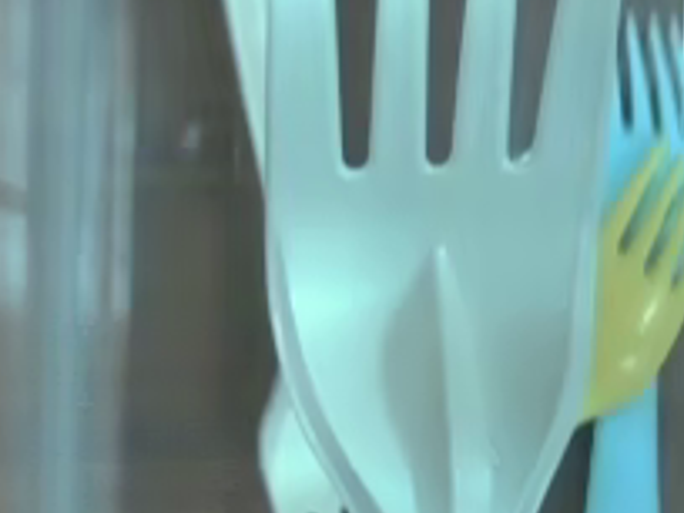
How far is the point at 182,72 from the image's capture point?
204 millimetres

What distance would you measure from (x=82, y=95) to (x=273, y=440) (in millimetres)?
73

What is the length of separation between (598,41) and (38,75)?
4.15 inches

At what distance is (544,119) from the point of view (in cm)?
20.8

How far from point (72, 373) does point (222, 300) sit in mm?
30

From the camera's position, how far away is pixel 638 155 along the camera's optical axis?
0.209 metres

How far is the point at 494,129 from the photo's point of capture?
20.4 cm

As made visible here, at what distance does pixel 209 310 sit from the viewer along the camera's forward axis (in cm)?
20.8

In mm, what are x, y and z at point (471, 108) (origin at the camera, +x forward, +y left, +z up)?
(204, -25, 28)

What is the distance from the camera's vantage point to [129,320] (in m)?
0.206

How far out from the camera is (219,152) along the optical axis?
20.6 centimetres

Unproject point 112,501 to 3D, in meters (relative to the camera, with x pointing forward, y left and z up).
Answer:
(0.208, 0.042, -0.046)

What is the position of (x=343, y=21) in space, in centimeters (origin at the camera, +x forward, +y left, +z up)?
(20.4, -0.1, 4.3)

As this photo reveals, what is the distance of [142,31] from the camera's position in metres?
0.203

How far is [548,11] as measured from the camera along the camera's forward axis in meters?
0.211
